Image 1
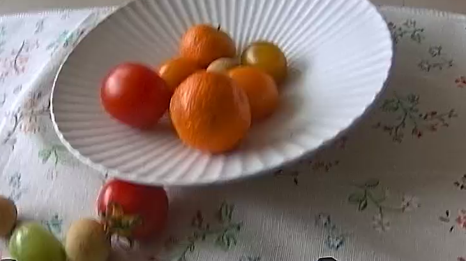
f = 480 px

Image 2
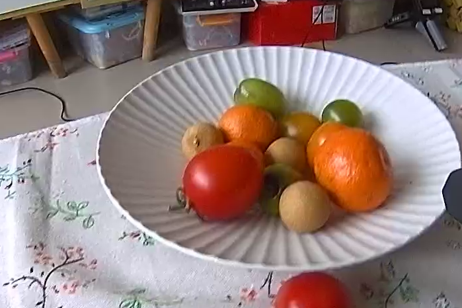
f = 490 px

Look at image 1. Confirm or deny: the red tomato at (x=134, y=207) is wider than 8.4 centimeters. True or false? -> False
